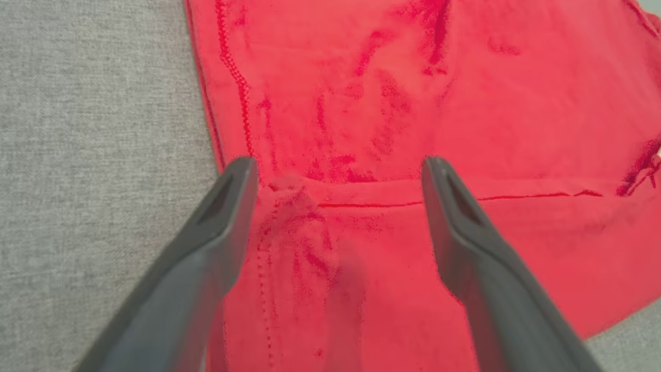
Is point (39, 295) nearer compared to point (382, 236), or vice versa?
point (39, 295)

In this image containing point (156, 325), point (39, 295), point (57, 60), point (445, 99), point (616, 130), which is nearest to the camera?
point (156, 325)

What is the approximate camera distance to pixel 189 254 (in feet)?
0.252

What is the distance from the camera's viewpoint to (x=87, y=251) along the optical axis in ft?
0.426

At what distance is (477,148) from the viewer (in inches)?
8.41

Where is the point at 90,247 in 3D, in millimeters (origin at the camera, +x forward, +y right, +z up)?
(130, -75, -19)

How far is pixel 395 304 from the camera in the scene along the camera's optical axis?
0.526 feet

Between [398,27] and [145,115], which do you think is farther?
[398,27]

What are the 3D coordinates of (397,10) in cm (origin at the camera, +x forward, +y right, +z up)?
(22.3, 3.7, 9.7)

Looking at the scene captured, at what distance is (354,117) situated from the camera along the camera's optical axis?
0.184 meters

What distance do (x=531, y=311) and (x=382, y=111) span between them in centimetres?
13.4

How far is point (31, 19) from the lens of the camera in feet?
0.486

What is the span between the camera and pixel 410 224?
17.3 centimetres

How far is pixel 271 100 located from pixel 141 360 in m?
0.124

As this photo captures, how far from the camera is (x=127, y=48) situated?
0.520ft

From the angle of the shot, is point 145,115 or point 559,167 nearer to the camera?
point 145,115

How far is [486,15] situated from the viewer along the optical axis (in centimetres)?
24.7

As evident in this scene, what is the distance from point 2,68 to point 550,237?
0.793 feet

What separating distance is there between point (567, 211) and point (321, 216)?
134 mm

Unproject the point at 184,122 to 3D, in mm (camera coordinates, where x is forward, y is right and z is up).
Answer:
(156, -55, 24)

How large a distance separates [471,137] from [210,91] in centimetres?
13.2

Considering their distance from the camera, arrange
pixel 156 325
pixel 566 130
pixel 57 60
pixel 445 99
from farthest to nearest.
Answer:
1. pixel 566 130
2. pixel 445 99
3. pixel 57 60
4. pixel 156 325
